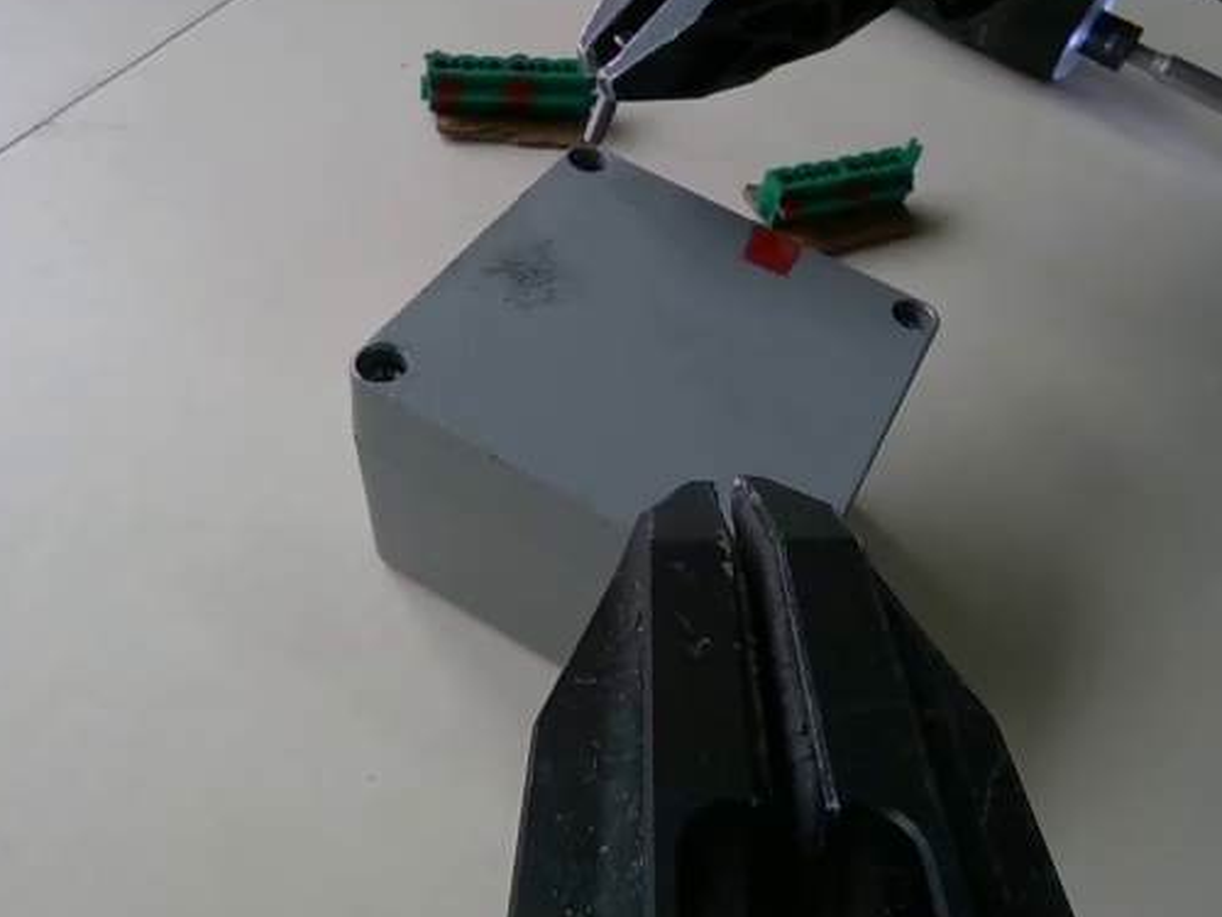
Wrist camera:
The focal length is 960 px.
the lid at 636,311 width - 3.0 in
nearest to cam (the lid at 636,311|the electric screwdriver at 1159,57) - the lid
